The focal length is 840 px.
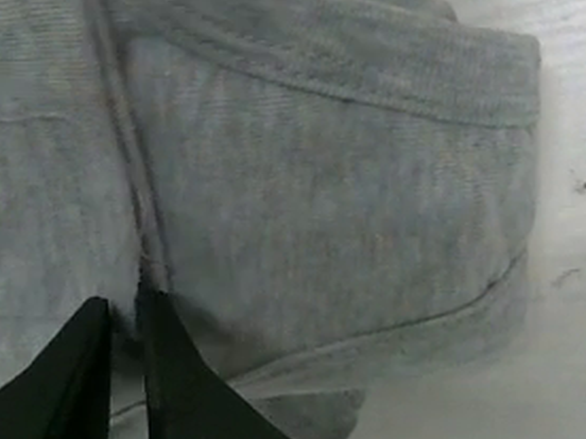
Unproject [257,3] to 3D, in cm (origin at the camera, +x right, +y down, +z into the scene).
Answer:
(-0.6, -3.5, 13.4)

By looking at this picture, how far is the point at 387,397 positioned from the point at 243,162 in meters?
0.074

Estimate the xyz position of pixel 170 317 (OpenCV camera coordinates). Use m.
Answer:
(-0.019, 0.015, 0.130)

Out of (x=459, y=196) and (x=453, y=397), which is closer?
(x=459, y=196)

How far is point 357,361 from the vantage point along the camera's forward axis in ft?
0.524

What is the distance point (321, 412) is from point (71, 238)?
0.220 ft

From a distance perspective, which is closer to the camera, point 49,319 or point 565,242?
point 49,319

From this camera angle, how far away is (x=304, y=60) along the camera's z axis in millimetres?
139

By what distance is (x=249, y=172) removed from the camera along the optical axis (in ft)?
0.473

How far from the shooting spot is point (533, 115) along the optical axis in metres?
0.159

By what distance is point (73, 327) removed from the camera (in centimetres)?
12.4

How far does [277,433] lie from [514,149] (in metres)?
0.089

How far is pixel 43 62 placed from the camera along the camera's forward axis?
12.9 cm

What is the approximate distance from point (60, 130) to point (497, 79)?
77 millimetres

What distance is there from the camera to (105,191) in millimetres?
139

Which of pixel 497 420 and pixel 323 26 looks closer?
pixel 323 26

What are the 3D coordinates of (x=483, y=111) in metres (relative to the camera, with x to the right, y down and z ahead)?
(0.033, -0.019, 0.153)

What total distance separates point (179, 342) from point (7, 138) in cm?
4.9

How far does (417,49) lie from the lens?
0.476ft

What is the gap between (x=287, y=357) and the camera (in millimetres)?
157
